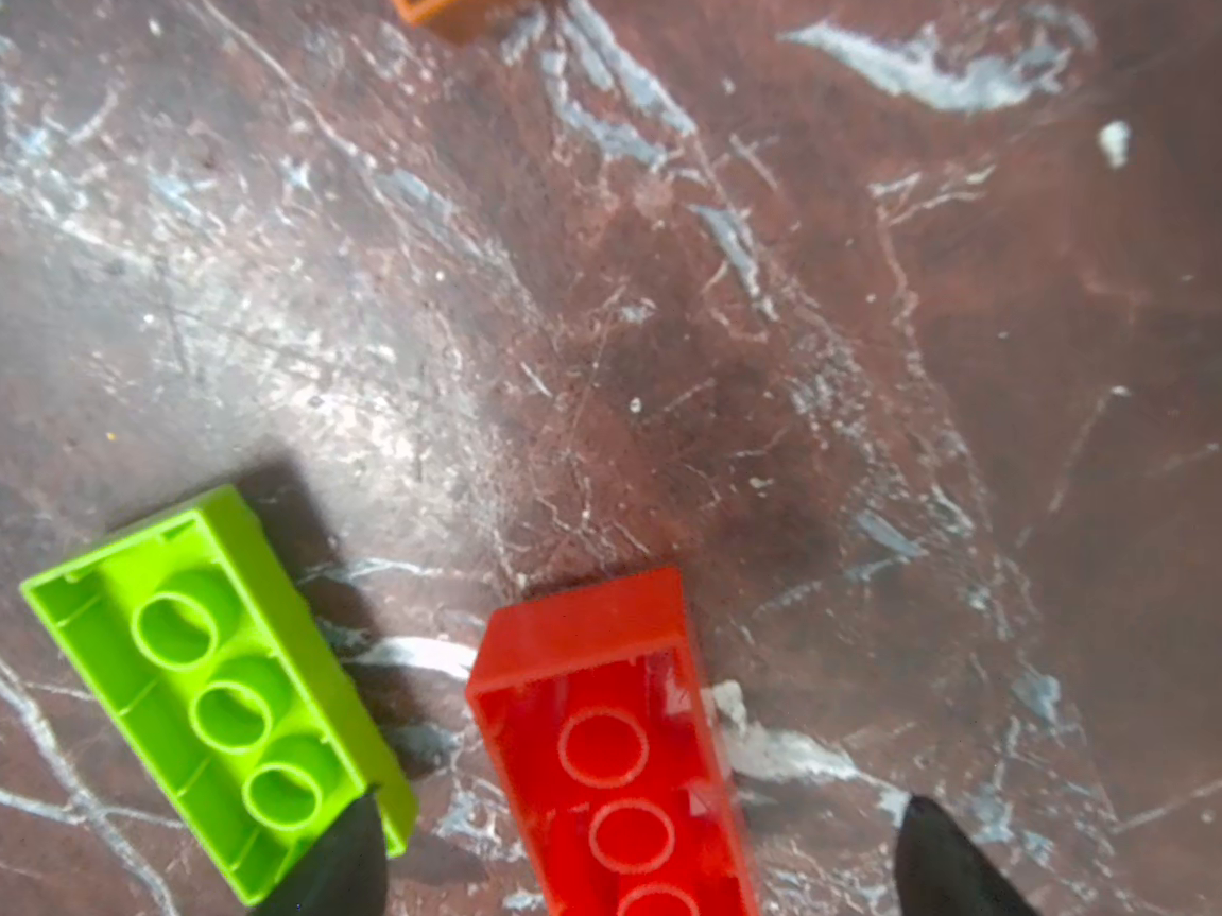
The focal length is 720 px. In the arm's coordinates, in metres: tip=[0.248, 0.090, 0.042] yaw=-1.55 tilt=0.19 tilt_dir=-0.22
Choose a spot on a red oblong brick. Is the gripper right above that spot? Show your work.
Red oblong brick: pixel (615, 767)
Spot straight below the gripper: (637, 763)
Offset right in the image ≈ -0.004 m
Offset up in the image ≈ -0.001 m
Image right, in the arm's axes = (cos(yaw), sin(yaw)) = (cos(-1.55), sin(-1.55)) = (0.021, -1.000)
Image up, in the arm's axes = (-sin(yaw), cos(yaw)) = (1.000, 0.021)
Move = offset right · image right + offset up · image up = -0.004 · (0.021, -1.000) + (-0.001) · (1.000, 0.021) = (-0.001, 0.004) m
Target = tip + move = (0.248, 0.090) + (-0.001, 0.004) = (0.247, 0.094) m
Distance to move = √((-0.001)² + 0.004²) = 0.004 m
Lined up (within 0.02 m)? 0.004 < 0.02, so yes
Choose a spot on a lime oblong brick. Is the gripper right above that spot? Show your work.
Lime oblong brick: pixel (218, 681)
Spot straight below the gripper: (637, 763)
Offset right in the image ≈ -0.067 m
Offset up in the image ≈ 0.006 m
Image right, in the arm's axes = (cos(yaw), sin(yaw)) = (cos(-1.55), sin(-1.55)) = (0.021, -1.000)
Image up, in the arm's axes = (-sin(yaw), cos(yaw)) = (1.000, 0.021)
Move = offset right · image right + offset up · image up = -0.067 · (0.021, -1.000) + 0.006 · (1.000, 0.021) = (0.005, 0.067) m
Target = tip + move = (0.248, 0.090) + (0.005, 0.067) = (0.253, 0.157) m
Distance to move = √(0.005² + 0.067²) = 0.067 m
Lined up (within 0.02 m)? 0.067 ≥ 0.02, so no
